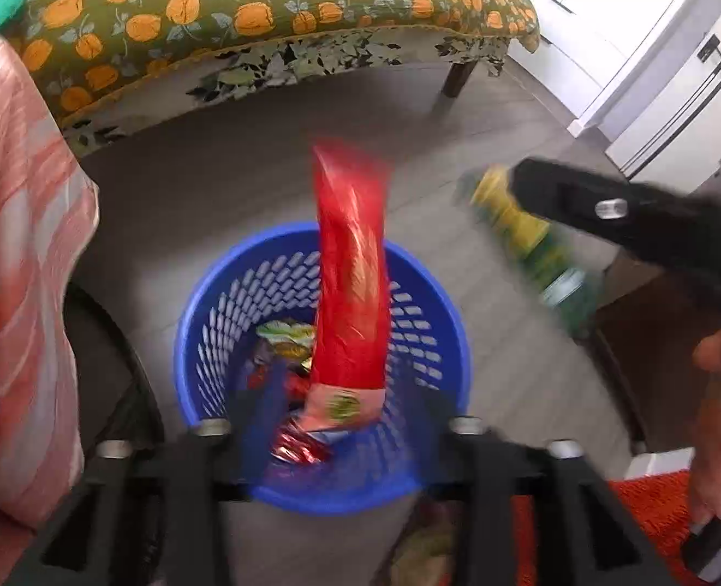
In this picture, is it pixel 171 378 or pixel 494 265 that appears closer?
pixel 171 378

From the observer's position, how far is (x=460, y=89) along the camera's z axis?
3.116 ft

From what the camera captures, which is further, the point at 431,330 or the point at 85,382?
the point at 85,382

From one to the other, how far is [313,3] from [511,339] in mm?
691

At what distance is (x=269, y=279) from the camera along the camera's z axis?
0.35 meters

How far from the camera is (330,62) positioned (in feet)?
1.75

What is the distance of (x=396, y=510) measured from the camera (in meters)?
0.46

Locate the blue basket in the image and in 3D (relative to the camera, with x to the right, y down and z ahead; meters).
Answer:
(234, 301), at (-0.129, 0.009, 0.328)

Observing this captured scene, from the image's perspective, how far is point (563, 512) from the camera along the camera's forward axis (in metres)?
0.05

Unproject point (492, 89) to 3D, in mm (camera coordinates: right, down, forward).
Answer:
(548, -816, 1102)

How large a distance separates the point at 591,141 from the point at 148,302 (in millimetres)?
1925

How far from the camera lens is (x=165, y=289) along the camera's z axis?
0.48 m

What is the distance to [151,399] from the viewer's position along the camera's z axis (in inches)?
15.97

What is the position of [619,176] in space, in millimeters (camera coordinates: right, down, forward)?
(1344, -582, 1261)

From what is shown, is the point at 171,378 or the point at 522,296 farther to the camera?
the point at 522,296

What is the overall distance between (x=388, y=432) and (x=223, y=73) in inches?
22.55

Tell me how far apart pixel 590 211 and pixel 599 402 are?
865 mm

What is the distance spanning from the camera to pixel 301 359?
1.348ft
